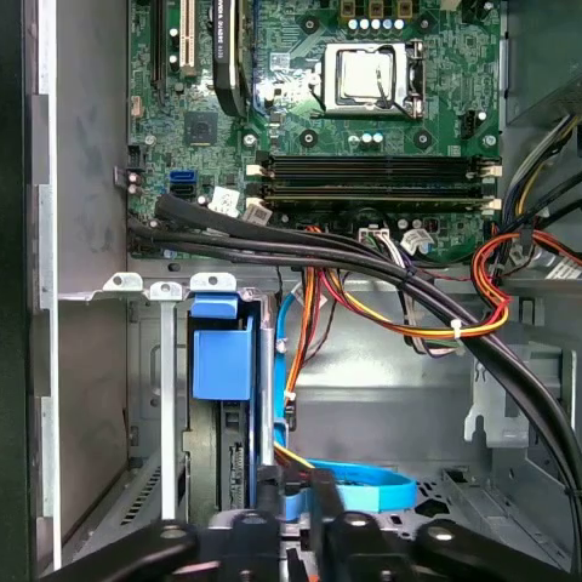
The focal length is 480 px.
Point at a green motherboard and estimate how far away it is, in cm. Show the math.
Pixel: (182, 130)
Endpoints: (129, 110), (497, 110)
Apparent size = 497 - 129 = 368 px
Actual size ~ 24.3 cm
Depth = focal length * actual size / apparent size = 480 * 24.3 / 368 = 31.7 cm
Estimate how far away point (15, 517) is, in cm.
16.7
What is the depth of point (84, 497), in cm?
24.3
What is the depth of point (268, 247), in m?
0.247
